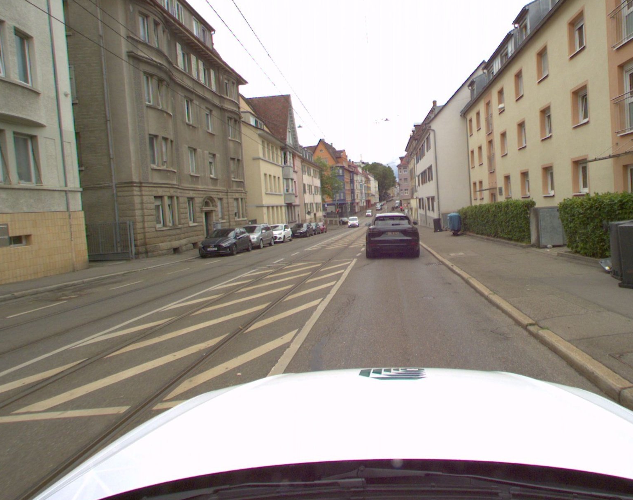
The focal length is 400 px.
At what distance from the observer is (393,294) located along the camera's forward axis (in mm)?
7564

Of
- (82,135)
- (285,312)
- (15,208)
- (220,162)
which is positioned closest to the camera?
(285,312)

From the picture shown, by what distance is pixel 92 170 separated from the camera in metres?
21.6

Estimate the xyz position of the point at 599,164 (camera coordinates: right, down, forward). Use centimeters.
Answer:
(972, -287, 1210)

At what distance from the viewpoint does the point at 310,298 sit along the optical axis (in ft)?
25.5

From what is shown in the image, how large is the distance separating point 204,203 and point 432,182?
19.4 m

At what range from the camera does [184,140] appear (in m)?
26.6

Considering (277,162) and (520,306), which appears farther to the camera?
(277,162)

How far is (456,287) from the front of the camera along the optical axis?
795cm

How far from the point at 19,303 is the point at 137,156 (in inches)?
470

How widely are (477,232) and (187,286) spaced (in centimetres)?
1508

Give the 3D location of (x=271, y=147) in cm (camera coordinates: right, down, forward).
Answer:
(-461, -1121, 4487)

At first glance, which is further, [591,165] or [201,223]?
[201,223]

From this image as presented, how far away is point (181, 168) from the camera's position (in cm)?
2598

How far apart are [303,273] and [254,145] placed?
30098mm

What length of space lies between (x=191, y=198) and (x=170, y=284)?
1586 centimetres

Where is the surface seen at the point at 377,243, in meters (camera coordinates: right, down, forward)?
(2.17, -0.21, 13.62)

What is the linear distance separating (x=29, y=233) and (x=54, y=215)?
120 cm

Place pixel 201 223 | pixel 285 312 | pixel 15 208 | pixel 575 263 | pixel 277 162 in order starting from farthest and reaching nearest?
pixel 277 162
pixel 201 223
pixel 15 208
pixel 575 263
pixel 285 312

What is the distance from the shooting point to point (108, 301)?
10.3 meters

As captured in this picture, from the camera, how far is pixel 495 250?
1290 centimetres

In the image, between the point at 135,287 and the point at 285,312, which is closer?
the point at 285,312

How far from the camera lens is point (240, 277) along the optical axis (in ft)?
40.2
